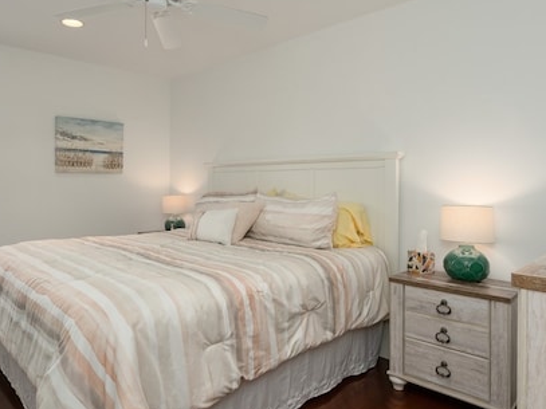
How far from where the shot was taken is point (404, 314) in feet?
8.15

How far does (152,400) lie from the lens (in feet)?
4.83

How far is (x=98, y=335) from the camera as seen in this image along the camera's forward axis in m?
1.41

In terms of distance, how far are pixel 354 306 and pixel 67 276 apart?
160 centimetres

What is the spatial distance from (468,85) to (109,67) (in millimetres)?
3513

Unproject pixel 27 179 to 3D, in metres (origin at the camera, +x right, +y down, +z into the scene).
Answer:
(-2.37, -0.25, 3.73)

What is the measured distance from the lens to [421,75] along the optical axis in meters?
2.79

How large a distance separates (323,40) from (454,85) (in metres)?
1.14

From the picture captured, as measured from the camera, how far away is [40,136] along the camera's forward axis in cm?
379

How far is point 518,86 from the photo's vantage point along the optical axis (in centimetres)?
241

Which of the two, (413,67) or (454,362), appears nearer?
(454,362)

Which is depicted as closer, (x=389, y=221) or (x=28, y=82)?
(x=389, y=221)

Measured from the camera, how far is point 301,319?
2.15m

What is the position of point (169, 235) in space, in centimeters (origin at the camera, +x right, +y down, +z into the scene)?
(-90, 26, 345)

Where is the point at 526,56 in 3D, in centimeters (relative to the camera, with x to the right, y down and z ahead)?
(144, -85, 238)

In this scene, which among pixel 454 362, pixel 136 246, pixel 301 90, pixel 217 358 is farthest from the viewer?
pixel 301 90

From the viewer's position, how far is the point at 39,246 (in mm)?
2677

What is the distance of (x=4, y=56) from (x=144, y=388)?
3.51 m

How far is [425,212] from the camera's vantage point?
281 cm

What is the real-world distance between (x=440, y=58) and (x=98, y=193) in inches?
137

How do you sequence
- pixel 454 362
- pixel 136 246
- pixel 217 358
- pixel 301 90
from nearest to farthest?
1. pixel 217 358
2. pixel 454 362
3. pixel 136 246
4. pixel 301 90

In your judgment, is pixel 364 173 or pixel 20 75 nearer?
pixel 364 173

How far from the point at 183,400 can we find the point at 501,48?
2.55 m
